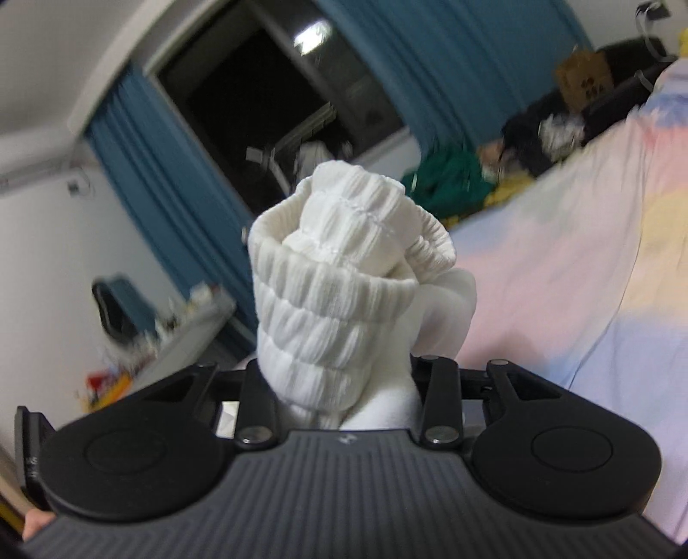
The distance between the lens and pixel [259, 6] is 157.0 centimetres.
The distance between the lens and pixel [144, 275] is 193.9 centimetres.
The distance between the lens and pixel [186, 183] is 184.7 centimetres.
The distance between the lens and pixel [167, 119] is 173.7 centimetres.
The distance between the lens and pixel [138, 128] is 176.7 centimetres.
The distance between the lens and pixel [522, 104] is 139.5 centimetres.
